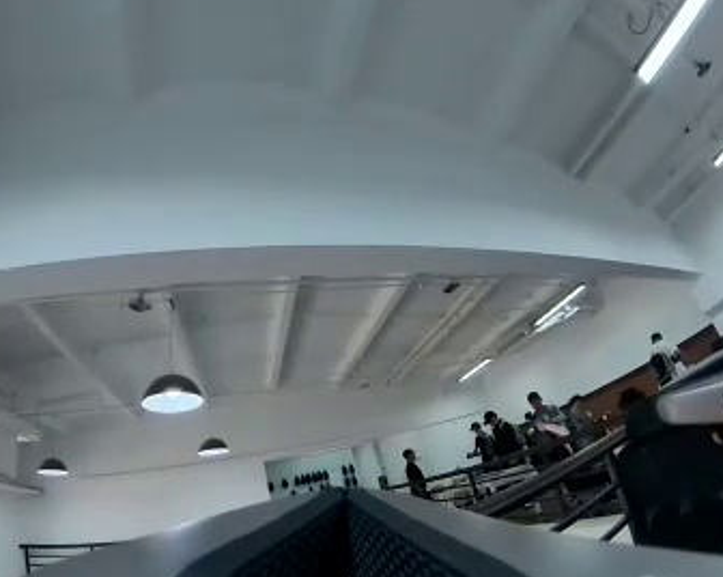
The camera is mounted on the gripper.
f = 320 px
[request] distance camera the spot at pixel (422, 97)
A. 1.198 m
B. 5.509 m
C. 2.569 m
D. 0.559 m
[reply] C
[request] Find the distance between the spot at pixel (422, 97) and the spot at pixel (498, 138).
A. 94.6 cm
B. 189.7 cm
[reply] A
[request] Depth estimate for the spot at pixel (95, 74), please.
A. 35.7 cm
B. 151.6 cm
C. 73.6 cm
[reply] B
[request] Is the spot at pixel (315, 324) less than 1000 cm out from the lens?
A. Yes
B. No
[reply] A
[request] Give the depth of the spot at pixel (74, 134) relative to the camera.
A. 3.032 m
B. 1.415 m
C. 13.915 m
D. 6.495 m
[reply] B
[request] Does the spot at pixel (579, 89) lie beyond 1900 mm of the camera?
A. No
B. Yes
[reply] B
